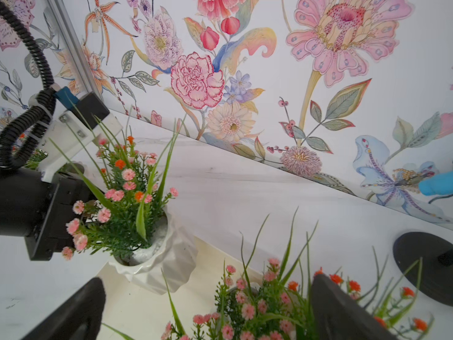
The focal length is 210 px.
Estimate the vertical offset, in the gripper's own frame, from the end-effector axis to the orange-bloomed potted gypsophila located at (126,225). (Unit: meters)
Down: 0.032 m.

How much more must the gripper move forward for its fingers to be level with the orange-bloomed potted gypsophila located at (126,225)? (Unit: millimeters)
85 mm.

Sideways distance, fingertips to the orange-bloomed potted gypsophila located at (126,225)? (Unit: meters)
Left: 0.072 m.

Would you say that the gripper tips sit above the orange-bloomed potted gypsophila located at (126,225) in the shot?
No.

